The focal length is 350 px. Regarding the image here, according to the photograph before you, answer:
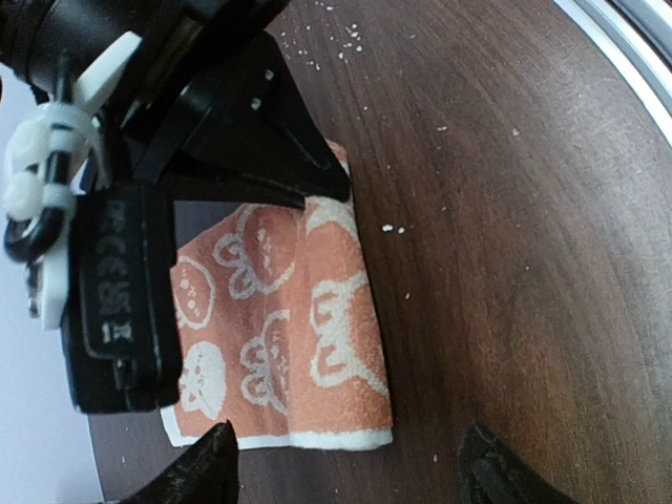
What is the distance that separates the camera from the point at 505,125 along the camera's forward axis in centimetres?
12.9

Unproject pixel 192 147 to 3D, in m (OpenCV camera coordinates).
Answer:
(-0.047, -0.035, 0.098)

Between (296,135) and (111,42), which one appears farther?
(296,135)

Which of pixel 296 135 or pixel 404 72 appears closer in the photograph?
pixel 296 135

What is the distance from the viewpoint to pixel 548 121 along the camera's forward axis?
0.12 m

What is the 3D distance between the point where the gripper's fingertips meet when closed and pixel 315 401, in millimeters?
31

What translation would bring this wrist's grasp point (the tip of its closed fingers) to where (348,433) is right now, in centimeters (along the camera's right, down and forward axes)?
(0.0, 0.5, 1.8)

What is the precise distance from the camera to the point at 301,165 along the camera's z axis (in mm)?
130

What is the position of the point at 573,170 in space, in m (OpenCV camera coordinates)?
(0.086, -0.035, 0.111)

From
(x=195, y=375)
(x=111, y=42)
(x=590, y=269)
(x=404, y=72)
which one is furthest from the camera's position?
(x=195, y=375)

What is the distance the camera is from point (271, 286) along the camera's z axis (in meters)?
0.17

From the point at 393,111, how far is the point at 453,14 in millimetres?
67

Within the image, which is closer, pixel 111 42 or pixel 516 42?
pixel 111 42

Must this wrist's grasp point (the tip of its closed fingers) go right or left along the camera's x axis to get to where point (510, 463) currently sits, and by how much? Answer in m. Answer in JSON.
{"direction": "right", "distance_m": 0.037}

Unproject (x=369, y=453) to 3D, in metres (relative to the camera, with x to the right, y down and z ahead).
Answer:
(0.011, 0.086, 0.144)

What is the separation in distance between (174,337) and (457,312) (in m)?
0.10

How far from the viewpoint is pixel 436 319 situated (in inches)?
5.39

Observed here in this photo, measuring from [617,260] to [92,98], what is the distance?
0.538 feet

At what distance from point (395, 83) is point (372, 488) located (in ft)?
0.65

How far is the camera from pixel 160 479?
0.06m

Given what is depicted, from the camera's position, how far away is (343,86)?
7.30 inches

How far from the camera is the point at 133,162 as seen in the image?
0.326 ft

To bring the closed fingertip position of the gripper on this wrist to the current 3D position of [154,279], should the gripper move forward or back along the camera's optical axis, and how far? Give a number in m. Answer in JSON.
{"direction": "back", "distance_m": 0.030}

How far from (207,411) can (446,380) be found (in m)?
0.15

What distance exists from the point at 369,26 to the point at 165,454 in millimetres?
365

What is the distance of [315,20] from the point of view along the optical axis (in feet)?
0.70

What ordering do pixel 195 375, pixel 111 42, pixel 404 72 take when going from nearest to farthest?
pixel 111 42 → pixel 404 72 → pixel 195 375
